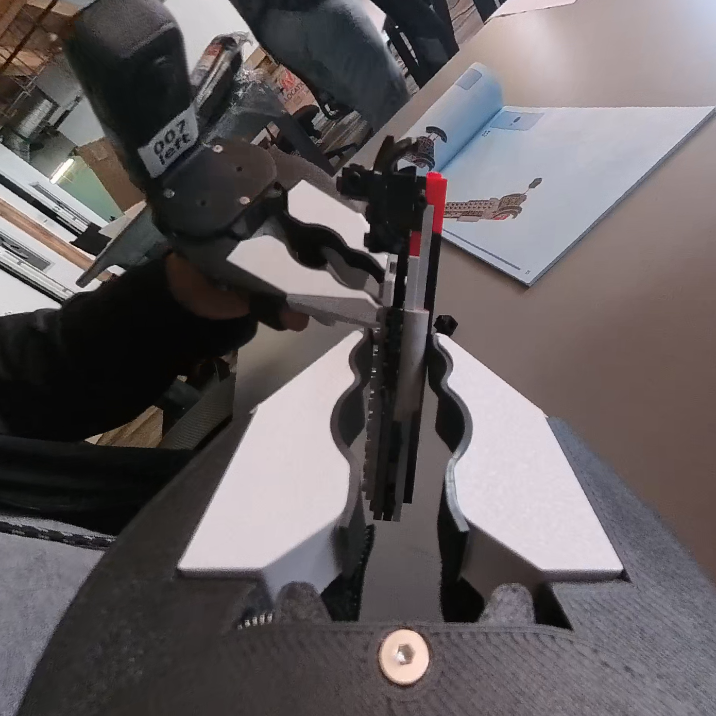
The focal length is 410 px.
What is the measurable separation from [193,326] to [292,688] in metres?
0.338

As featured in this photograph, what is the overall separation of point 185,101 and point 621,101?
25.6 centimetres

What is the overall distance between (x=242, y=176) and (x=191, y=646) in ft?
0.817

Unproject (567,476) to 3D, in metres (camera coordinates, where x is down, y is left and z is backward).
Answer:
(0.023, -0.041, -0.075)

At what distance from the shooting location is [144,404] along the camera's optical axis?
1.394 feet

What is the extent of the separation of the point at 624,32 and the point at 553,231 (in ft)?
0.675

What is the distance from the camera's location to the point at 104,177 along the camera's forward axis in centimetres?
245.4

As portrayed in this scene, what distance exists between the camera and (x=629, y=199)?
0.659 feet

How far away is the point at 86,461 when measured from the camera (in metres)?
0.327

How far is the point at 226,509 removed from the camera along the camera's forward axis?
0.244ft

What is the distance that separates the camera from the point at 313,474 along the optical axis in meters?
0.080

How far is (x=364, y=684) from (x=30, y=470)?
1.145ft

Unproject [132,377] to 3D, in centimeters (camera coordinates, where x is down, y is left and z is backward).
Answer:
(1.8, 19.3, -39.0)

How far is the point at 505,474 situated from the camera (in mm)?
77

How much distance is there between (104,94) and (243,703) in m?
0.225

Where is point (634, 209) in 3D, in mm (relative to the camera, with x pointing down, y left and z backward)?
(-74, -140, -195)

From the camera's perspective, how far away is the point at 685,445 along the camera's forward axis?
0.124m

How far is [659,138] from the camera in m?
0.208
